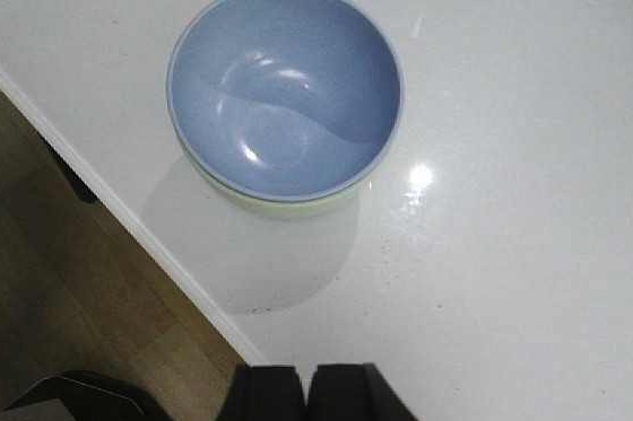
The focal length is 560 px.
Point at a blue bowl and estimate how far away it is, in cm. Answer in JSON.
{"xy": [283, 87], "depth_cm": 37.5}
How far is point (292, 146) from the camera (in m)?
0.37
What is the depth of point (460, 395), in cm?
33.1
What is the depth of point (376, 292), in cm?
35.3
